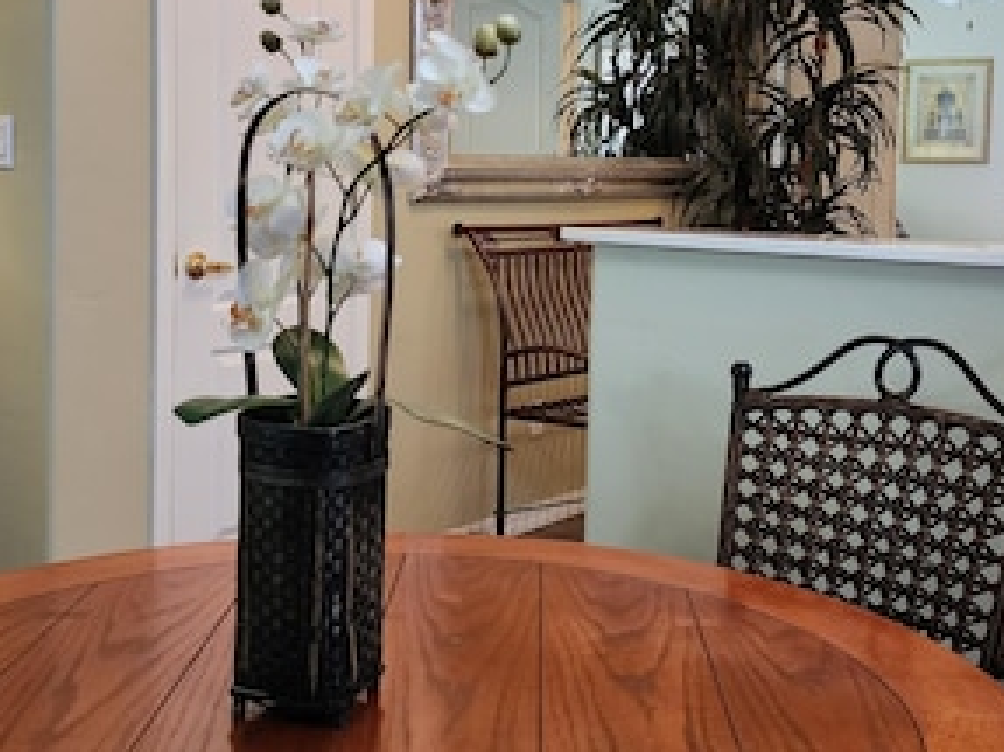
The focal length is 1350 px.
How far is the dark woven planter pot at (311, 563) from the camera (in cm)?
106.4
